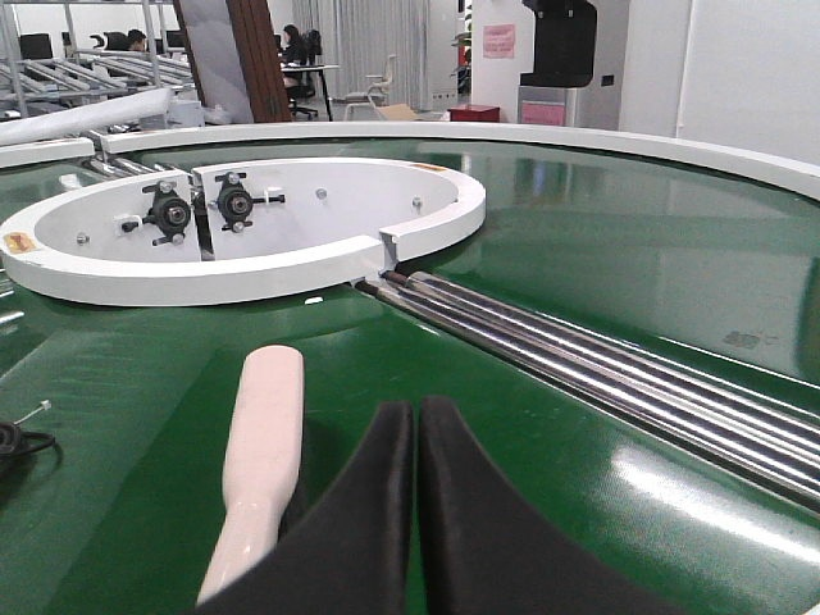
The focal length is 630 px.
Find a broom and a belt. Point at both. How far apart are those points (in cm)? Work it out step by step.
Broom: pixel (263, 449), depth: about 31.5 cm
Belt: pixel (578, 295), depth: about 64.6 cm
Offset across the image: about 25.4 cm
Depth offset = 64.6 - 31.5 = 33.1 cm
Straight-line distance = sqrt(offset across the image^2 + depth offset^2) = sqrt(25.4^2 + 33.1^2) = 41.7 cm
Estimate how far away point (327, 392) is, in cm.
47.6
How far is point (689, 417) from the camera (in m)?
0.432
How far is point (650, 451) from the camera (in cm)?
39.8
